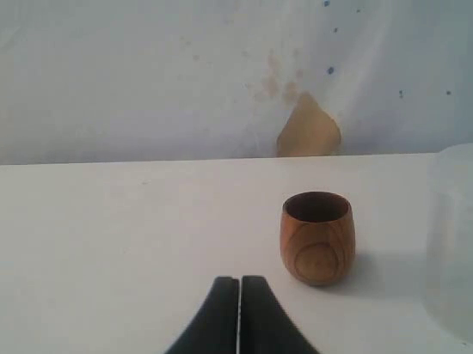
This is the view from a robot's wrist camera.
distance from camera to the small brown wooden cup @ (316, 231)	0.395 meters
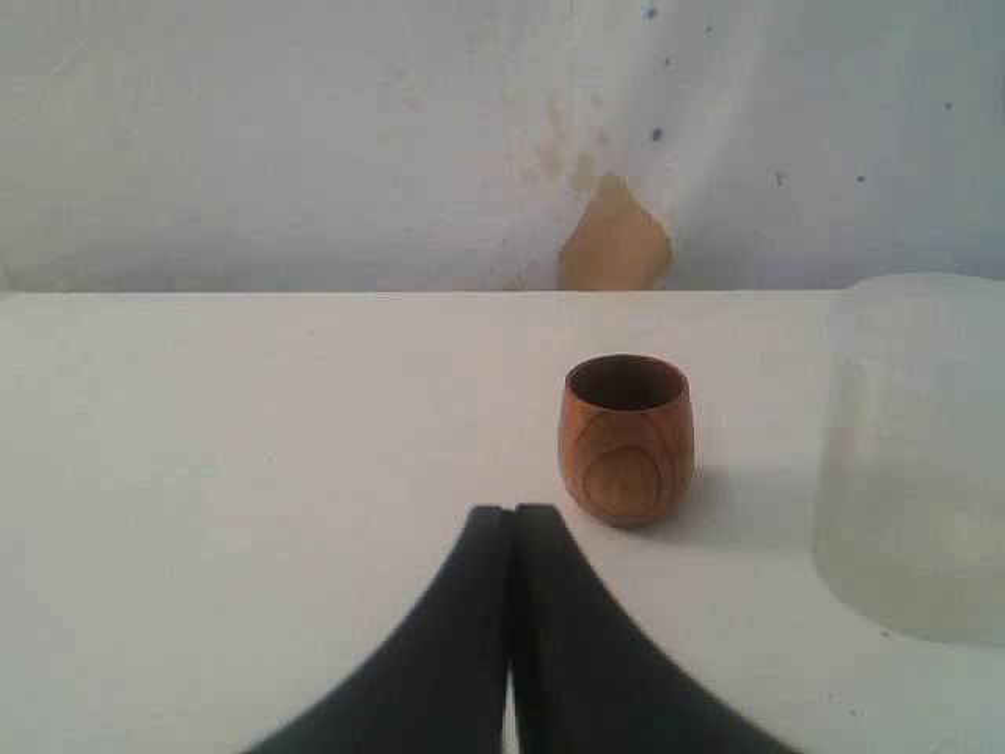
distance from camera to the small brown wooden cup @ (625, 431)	0.395 meters
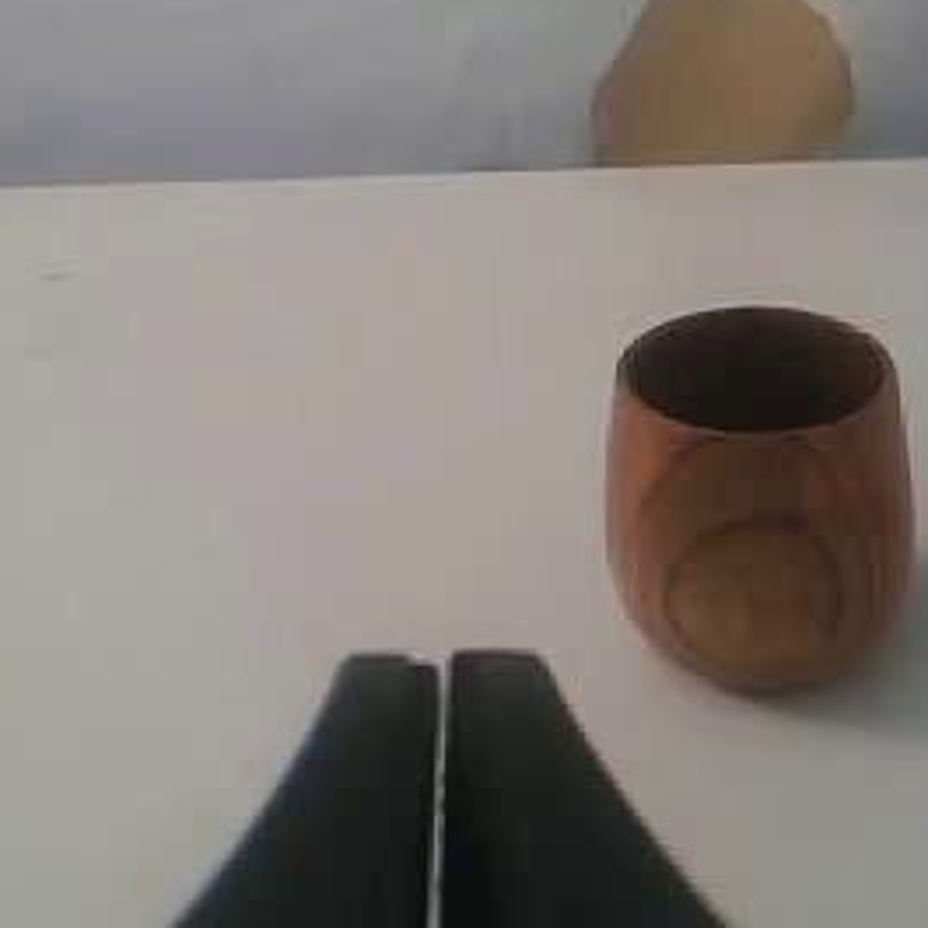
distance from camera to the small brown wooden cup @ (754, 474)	0.387 meters
